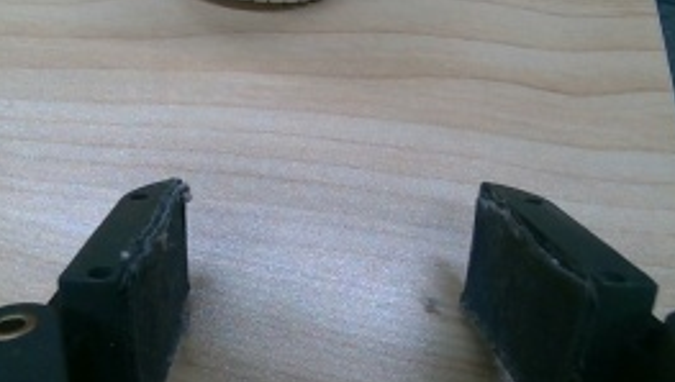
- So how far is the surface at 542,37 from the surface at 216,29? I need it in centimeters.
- Estimated: 8.4 centimeters.
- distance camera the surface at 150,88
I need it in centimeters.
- Estimated at 13.0 centimeters.
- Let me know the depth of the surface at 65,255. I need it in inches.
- 4.2 inches, roughly.
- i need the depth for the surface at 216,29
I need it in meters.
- 0.141 meters from the camera.
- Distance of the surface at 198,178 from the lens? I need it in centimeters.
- Roughly 11.9 centimeters from the viewpoint.
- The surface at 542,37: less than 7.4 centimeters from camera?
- No
